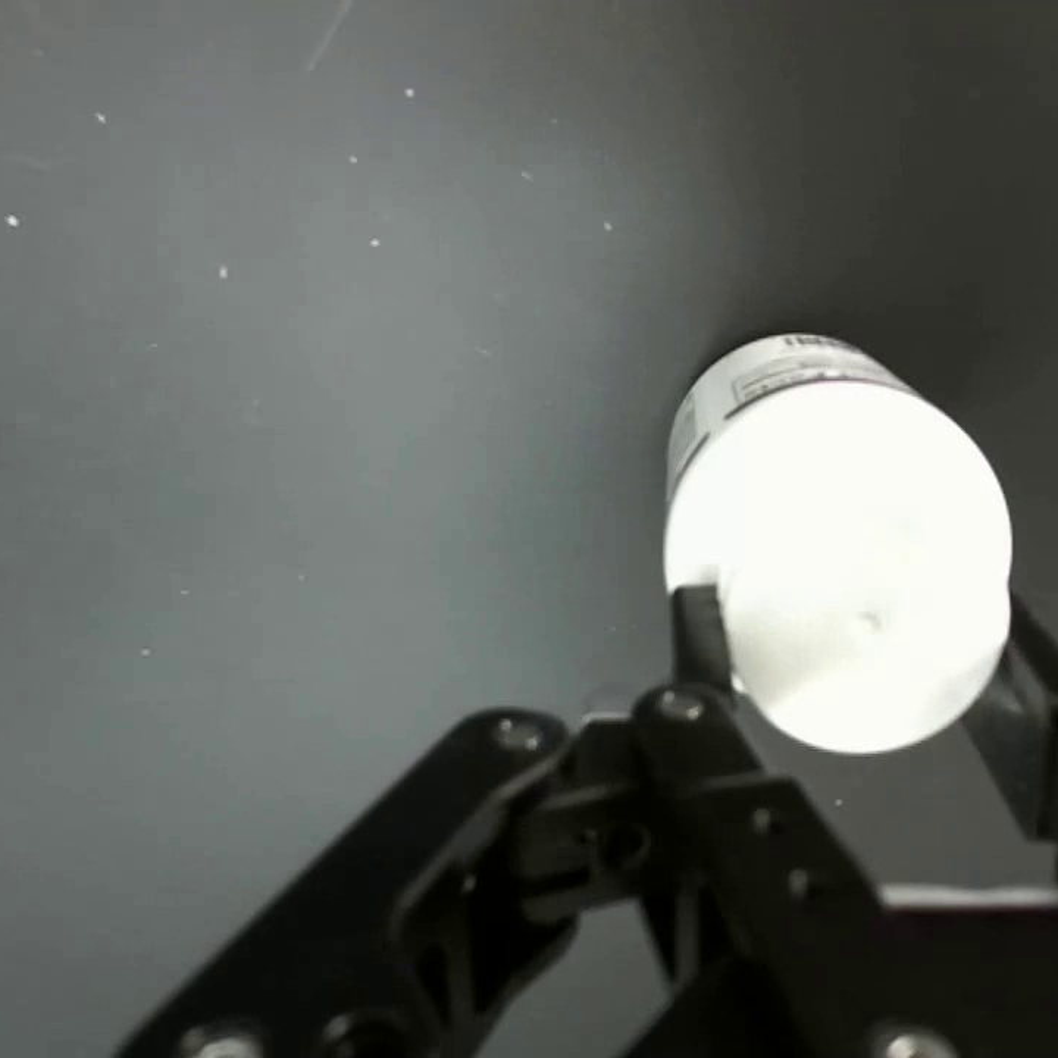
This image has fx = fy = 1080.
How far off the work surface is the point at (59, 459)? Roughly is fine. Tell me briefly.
The point at (59, 459) is 0 centimeters above the work surface.
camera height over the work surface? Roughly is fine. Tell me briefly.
The camera is 24 centimeters above the work surface.
